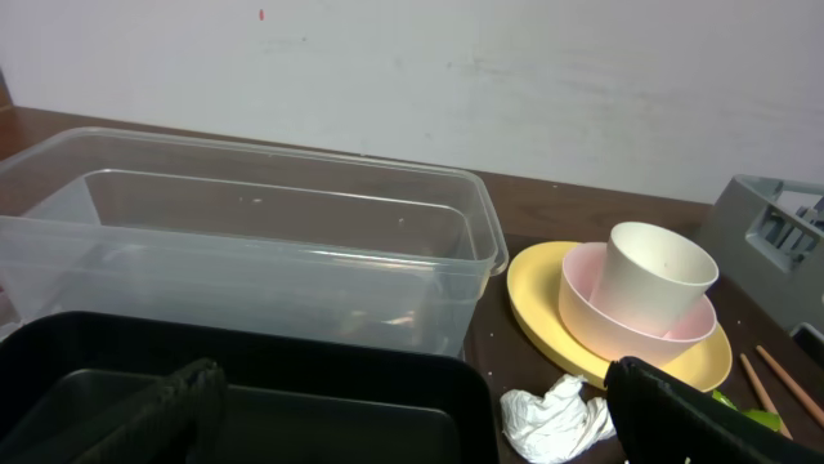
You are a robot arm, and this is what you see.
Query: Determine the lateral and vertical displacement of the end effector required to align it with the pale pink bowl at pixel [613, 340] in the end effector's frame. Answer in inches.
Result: To line the gripper up with the pale pink bowl at pixel [613, 340] in its own frame, it should move 5.8 in to the right and 5.3 in down.
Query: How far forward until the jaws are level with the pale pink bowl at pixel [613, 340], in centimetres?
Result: 17.0 cm or so.
